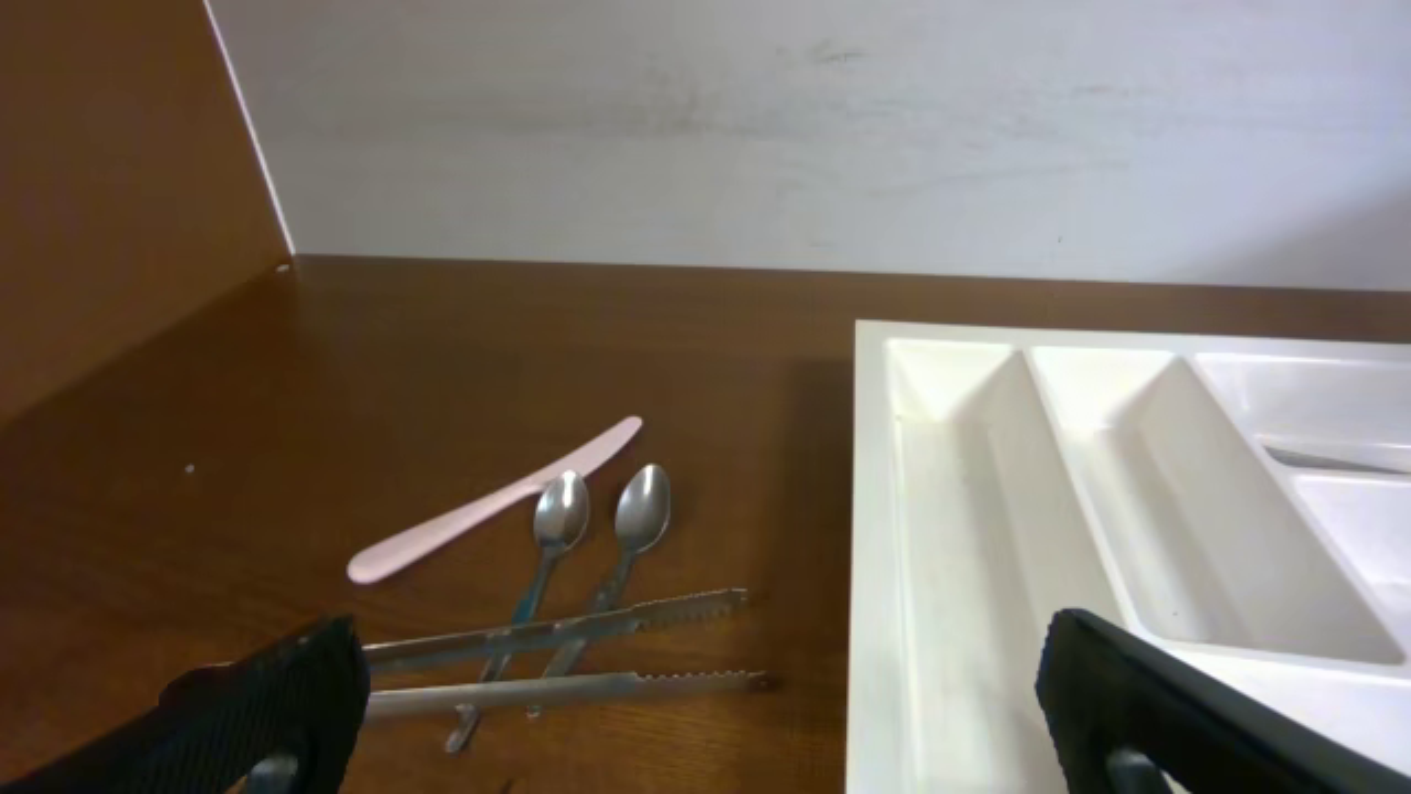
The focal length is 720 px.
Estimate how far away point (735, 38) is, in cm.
52.7
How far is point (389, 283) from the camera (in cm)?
63.3
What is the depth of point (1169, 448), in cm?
38.0
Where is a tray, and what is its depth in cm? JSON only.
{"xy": [1070, 481], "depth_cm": 30.5}
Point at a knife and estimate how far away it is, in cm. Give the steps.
Position in the image: (389, 554)
Edges: (349, 576), (636, 431)
Apparent size = sqrt((636 - 349)**2 + (576 - 431)**2) = 322 px
Actual size ~ 16.7 cm
Depth = focal length * actual size / apparent size = 720 * 16.7 / 322 = 37.3 cm
